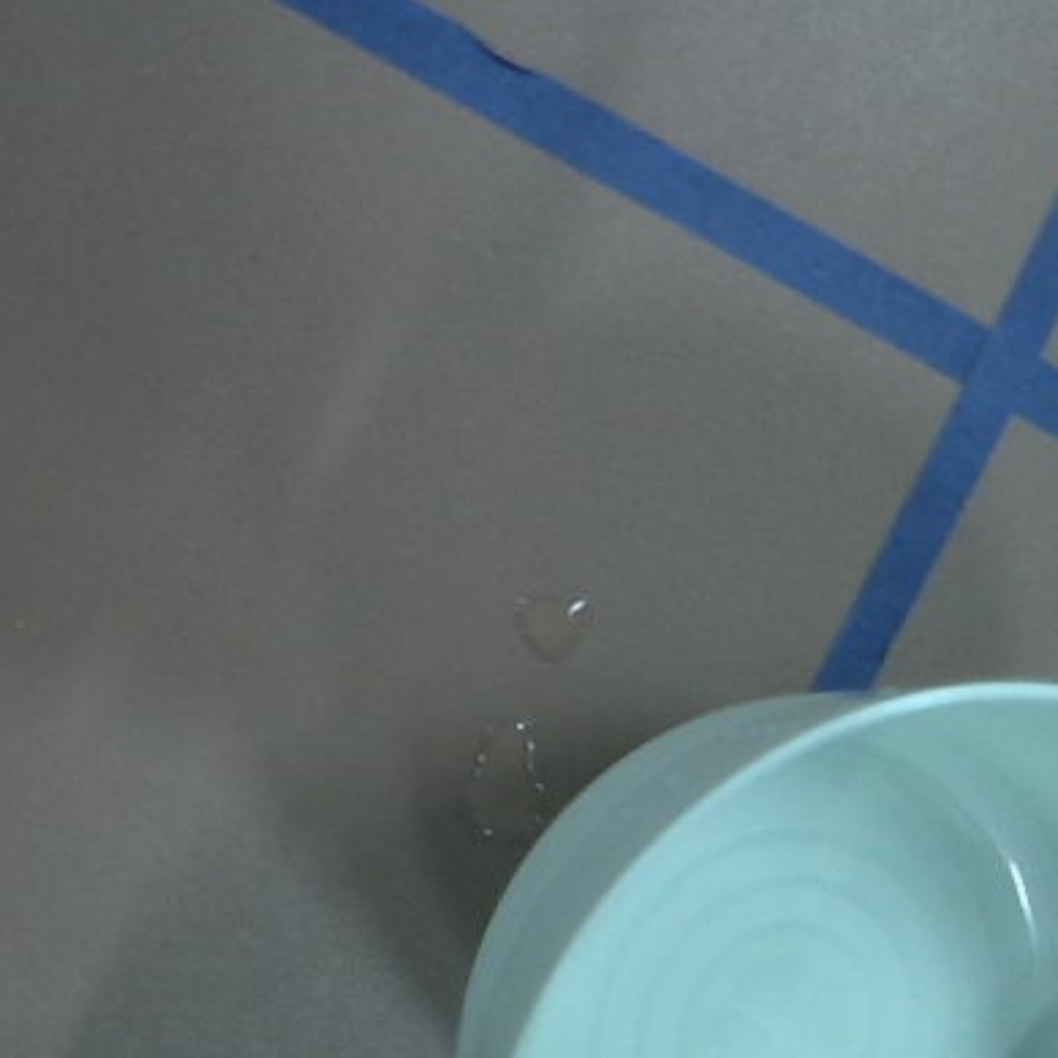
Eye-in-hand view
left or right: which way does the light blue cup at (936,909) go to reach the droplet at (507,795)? Left
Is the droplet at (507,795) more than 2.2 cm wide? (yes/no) No
